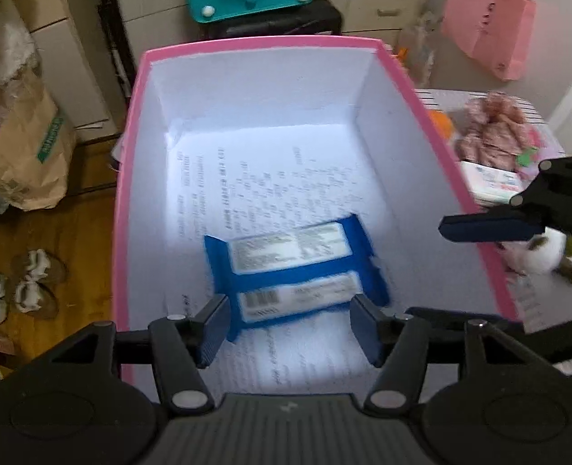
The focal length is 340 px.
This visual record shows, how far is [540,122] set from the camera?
1.310ft

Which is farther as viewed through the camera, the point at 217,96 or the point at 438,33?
the point at 438,33

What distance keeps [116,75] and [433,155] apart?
3.994 feet

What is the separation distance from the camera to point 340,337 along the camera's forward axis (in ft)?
0.784

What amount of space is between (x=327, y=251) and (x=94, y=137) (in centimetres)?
121.9

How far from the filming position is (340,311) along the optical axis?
0.247 meters

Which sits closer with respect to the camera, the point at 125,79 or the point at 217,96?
the point at 217,96

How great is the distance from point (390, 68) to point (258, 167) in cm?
14.9

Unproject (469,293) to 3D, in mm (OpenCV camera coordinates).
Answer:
(122, 41, 199)

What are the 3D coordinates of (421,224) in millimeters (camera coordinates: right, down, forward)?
(106, -6, 251)

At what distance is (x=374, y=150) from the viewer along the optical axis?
1.028 ft

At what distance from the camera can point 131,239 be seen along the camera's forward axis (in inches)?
6.61

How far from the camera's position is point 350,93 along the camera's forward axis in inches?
12.14

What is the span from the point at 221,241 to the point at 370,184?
0.482 feet

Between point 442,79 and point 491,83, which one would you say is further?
point 442,79

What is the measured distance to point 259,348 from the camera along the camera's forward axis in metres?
0.230

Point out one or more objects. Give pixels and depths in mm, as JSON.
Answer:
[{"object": "white plush toy", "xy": [545, 251], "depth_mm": 241}, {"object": "small white pack", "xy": [493, 181], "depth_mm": 302}, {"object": "pink crumpled cloth", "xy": [496, 134], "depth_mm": 306}, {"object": "pink box", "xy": [125, 196], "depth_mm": 164}, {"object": "blue wet-wipe pack", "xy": [294, 281], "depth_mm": 238}]

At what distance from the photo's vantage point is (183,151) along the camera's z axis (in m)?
0.308
